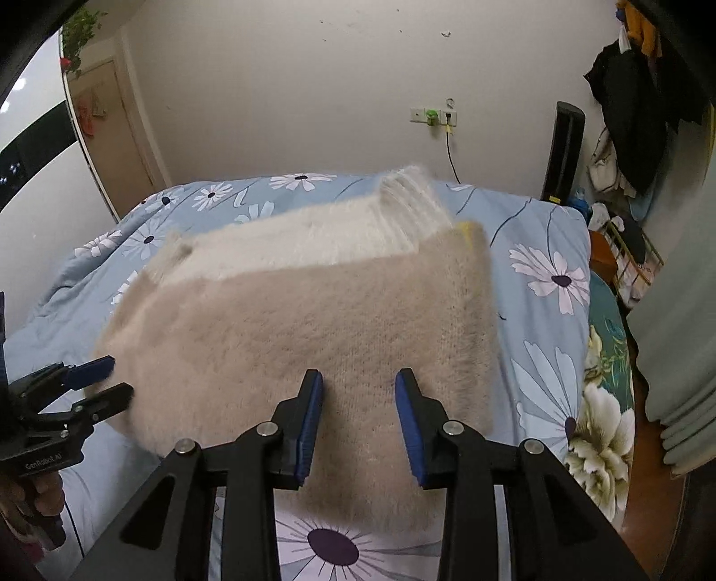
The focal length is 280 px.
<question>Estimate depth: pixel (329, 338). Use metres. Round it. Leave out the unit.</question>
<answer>0.12</answer>
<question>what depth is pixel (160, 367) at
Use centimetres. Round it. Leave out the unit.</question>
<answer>14</answer>
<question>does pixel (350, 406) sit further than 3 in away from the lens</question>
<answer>yes</answer>
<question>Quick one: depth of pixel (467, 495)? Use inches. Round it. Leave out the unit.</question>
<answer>2</answer>
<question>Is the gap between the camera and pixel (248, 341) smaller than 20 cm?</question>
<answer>yes</answer>
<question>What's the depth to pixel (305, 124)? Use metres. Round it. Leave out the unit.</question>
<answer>1.40</answer>
